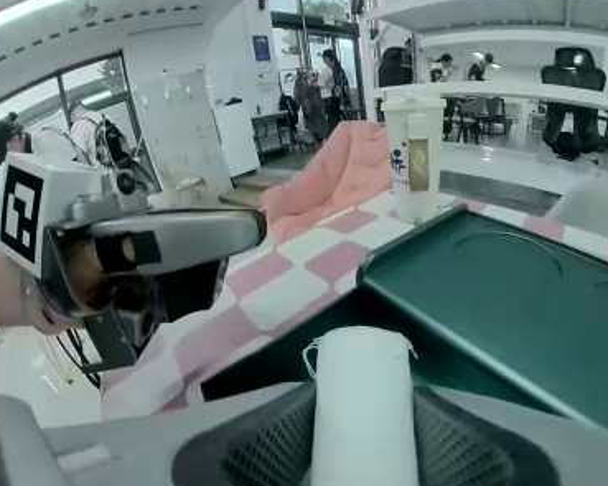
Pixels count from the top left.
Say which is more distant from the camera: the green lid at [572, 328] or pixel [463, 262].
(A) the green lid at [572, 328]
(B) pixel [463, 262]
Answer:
(B)
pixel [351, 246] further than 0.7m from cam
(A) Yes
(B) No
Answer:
(B)
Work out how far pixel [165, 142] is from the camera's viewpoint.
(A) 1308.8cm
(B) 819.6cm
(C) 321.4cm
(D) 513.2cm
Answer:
(C)
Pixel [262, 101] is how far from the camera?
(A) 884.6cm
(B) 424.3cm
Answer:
(B)
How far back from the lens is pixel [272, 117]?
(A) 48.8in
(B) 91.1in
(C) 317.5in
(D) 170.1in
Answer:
(D)
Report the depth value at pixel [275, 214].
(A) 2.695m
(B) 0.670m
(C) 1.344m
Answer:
(C)
